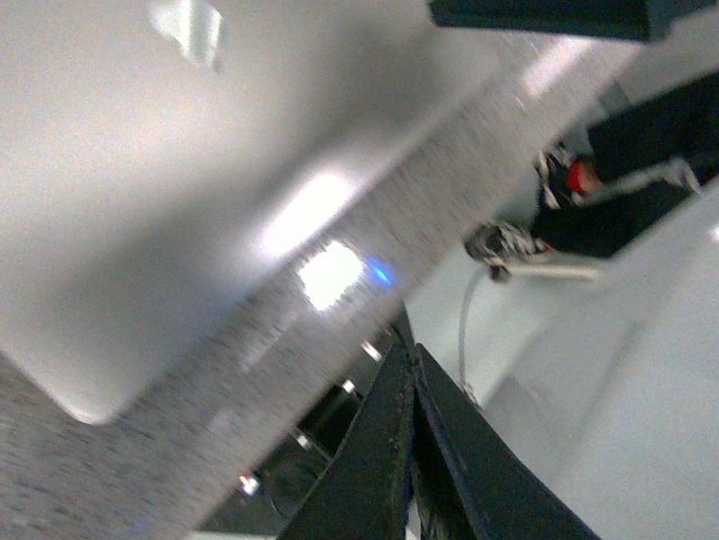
What's the camera's distance to the laptop seen at (146, 169), in mm? Answer in JSON.
=> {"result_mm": 205}
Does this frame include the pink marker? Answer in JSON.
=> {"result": false}
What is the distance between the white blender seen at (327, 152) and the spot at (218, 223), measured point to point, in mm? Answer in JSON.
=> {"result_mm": null}
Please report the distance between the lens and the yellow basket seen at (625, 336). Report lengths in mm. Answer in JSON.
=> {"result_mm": null}
